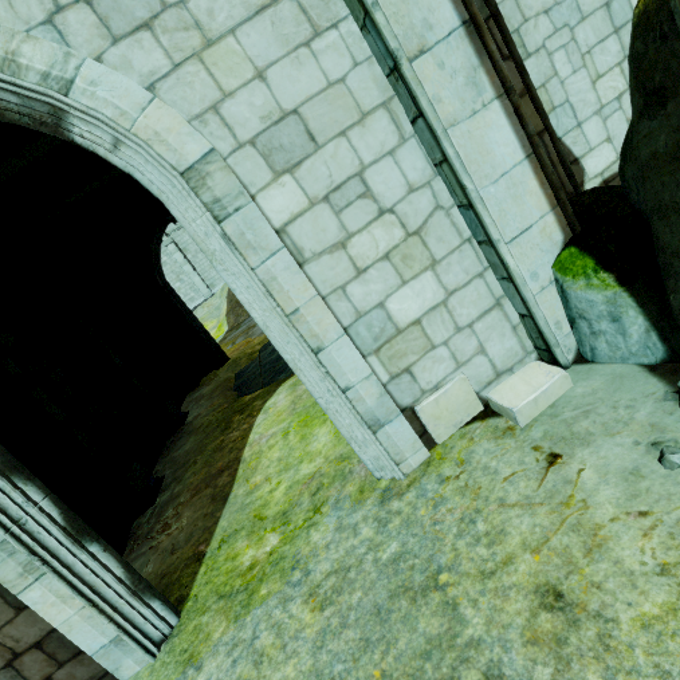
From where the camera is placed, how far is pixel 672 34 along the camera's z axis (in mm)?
2210

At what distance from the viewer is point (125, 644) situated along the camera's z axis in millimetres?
3840

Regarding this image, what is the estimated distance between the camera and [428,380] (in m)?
4.04

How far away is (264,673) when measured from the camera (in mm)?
3112

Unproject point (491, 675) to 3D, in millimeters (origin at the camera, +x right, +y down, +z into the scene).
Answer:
(800, 1769, 2262)

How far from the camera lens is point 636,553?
233 cm

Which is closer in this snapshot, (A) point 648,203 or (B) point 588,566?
(B) point 588,566

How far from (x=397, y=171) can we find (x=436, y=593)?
10.5 feet

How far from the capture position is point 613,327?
3413 millimetres

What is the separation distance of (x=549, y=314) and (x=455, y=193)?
1.34 meters

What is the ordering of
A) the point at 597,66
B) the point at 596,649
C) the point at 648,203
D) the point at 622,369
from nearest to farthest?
the point at 596,649
the point at 648,203
the point at 622,369
the point at 597,66

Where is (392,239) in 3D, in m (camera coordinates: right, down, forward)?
(0.45, -0.87, 3.70)

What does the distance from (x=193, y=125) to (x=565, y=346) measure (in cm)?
361

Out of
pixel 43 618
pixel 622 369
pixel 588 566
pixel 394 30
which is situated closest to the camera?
pixel 588 566

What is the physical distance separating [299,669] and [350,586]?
641mm

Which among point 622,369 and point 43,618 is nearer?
point 622,369

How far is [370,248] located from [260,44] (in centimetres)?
172

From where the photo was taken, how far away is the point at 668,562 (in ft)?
7.22

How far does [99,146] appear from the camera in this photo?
128 inches

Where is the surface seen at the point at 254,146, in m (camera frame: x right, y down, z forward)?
(-0.67, -1.50, 3.34)

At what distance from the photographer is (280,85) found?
10.8 feet

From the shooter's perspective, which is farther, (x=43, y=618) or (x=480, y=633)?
(x=43, y=618)

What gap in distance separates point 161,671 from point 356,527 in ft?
6.79
